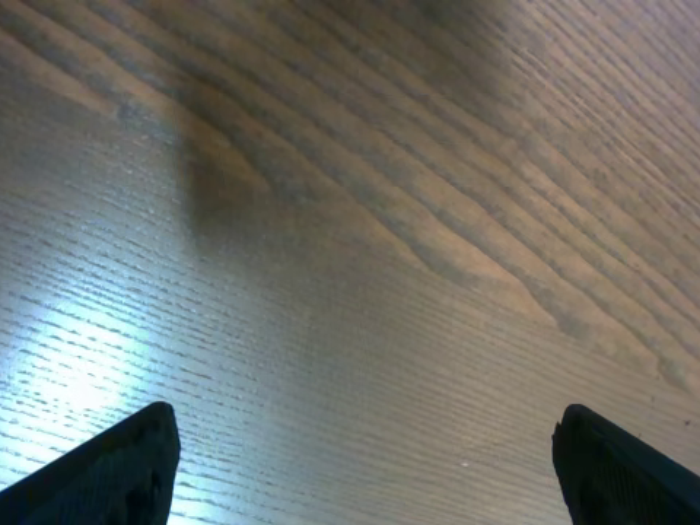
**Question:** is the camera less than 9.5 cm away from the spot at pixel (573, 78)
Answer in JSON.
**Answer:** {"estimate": false}

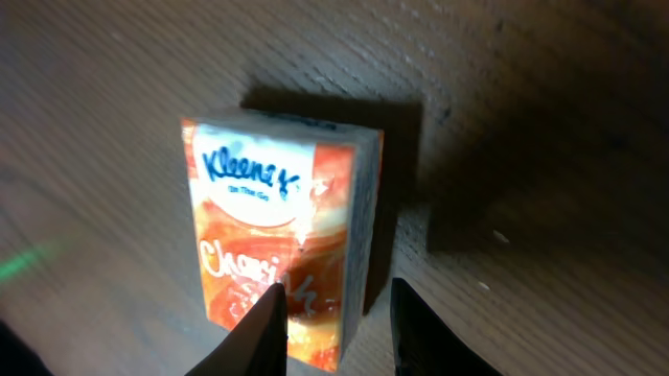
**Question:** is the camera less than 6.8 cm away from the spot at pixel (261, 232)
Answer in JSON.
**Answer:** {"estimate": false}

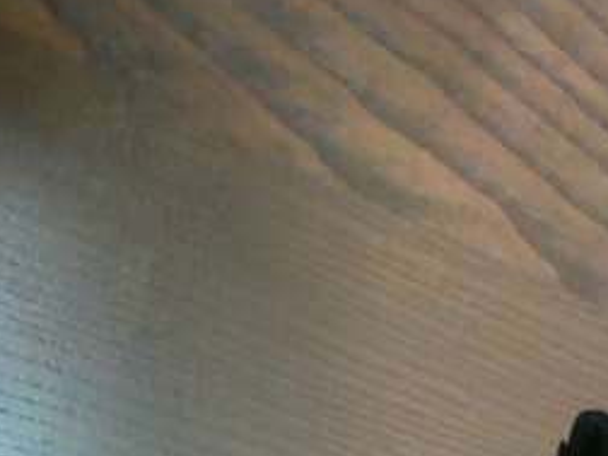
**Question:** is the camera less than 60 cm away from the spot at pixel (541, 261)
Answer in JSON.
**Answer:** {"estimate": true}

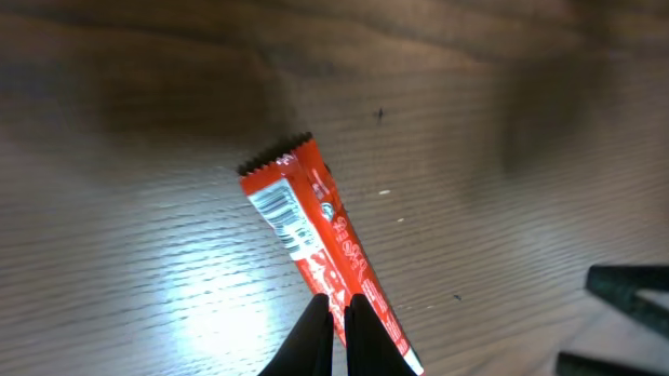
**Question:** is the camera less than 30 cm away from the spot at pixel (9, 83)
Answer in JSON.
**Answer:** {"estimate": true}

